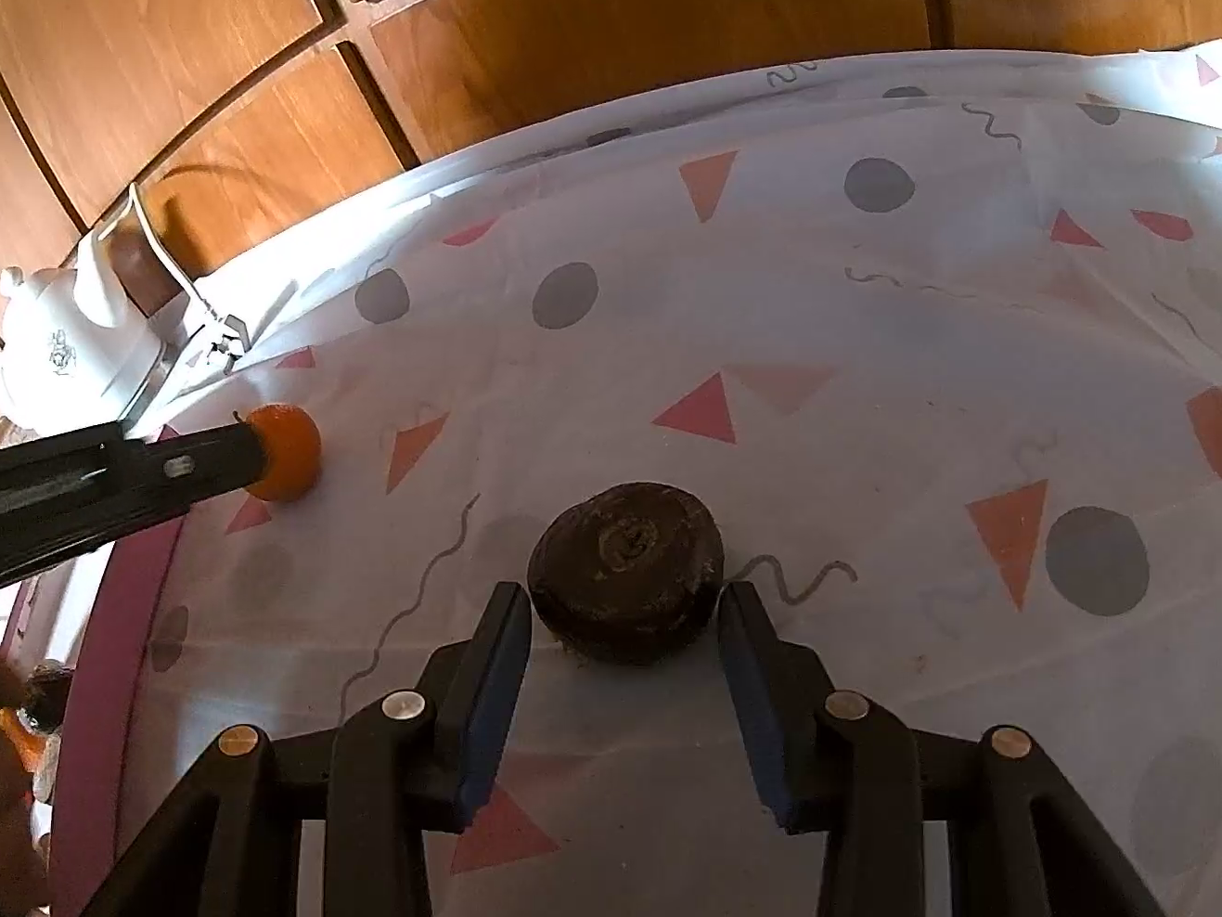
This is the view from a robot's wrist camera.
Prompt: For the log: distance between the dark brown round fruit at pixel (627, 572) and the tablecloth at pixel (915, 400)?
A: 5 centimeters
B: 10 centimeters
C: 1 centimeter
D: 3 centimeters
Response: B

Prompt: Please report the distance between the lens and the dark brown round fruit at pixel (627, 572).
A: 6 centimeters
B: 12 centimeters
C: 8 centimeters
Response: B

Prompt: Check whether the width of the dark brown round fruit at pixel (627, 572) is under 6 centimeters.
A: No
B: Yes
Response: B

